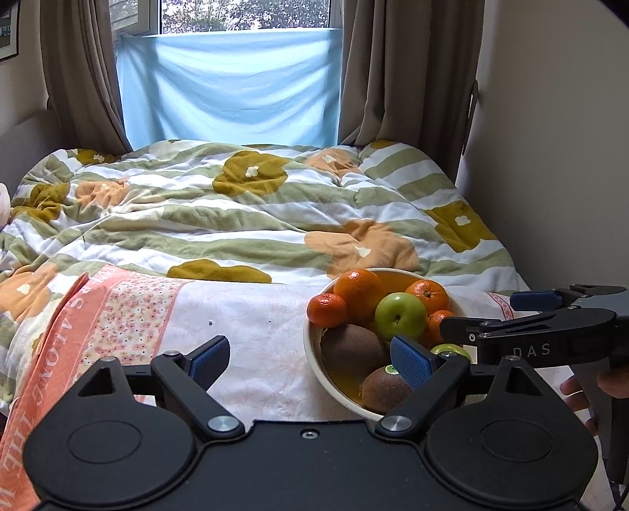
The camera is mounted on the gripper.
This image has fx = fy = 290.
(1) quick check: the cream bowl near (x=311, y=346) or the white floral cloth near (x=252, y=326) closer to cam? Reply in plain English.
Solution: The cream bowl is closest.
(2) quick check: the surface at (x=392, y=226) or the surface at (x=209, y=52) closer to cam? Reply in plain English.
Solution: The surface at (x=392, y=226) is closest.
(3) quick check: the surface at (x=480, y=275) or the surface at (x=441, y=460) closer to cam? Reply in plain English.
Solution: The surface at (x=441, y=460) is closest.
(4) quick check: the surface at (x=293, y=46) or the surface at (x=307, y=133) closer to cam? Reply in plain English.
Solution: The surface at (x=293, y=46) is closest.
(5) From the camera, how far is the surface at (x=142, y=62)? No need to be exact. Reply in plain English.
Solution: Estimated at 1027 millimetres.
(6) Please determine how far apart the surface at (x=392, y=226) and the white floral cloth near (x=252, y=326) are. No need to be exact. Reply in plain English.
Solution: Around 564 millimetres, point to point.
